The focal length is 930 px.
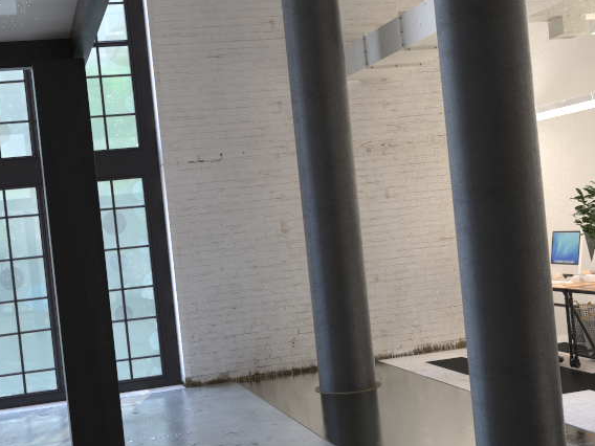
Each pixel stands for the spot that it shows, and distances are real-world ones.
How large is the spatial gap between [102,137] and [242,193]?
156 cm

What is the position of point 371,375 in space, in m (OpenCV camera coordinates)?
(0.67, 1.39, 8.52)

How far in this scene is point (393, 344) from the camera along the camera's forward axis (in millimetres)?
10066

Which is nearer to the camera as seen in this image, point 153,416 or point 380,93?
point 153,416

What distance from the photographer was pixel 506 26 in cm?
544

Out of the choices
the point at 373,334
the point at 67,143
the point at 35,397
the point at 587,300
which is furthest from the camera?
the point at 587,300

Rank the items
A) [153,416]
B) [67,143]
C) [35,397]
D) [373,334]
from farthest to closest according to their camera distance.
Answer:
1. [373,334]
2. [35,397]
3. [153,416]
4. [67,143]

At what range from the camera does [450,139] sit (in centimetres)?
563

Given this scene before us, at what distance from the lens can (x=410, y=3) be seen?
10199 millimetres

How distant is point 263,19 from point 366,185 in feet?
6.75

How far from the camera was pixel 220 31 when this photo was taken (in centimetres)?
958

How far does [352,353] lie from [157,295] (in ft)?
7.60

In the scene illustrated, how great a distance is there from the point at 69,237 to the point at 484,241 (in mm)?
3216

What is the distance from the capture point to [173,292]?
31.4 feet

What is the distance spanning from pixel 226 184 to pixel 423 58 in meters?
2.33

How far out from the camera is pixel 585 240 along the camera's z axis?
35.3ft

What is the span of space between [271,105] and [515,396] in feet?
16.6

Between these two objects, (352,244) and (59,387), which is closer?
(352,244)

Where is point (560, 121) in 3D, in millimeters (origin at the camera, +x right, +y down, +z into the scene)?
(2951, -1133, 10699)

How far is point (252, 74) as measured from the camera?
9.67 meters

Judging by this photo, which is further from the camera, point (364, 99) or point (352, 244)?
point (364, 99)

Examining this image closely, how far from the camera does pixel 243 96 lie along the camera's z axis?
379 inches

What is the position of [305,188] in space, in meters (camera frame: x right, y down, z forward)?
(0.07, -0.31, 8.51)
